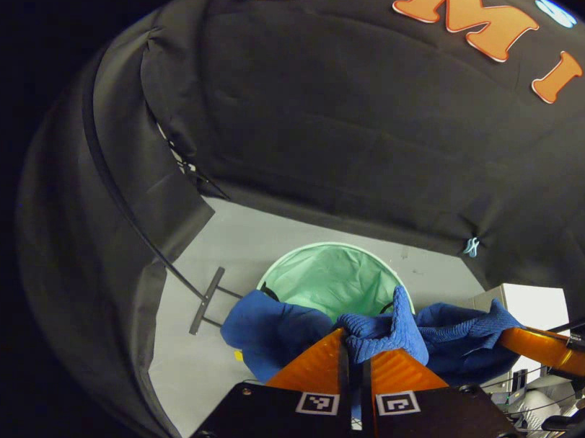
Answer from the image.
Need the closer of the blue sweater located at <395, 335> and the round laundry hamper located at <330, 277> to the camera.
the blue sweater
Need the closer of the floor located at <221, 256> and the short dark metal bar located at <205, 303> to the camera.
the short dark metal bar
Need the closer of the spot at pixel <350, 267> and the spot at pixel <261, 160> to the camera.
the spot at pixel <350, 267>
Need the closer of the spot at pixel <276, 129> and the spot at pixel <456, 243> to the camera.
the spot at pixel <276, 129>
Need the closer of the spot at pixel <343, 62> and the spot at pixel <399, 251> to the camera.
the spot at pixel <343, 62>
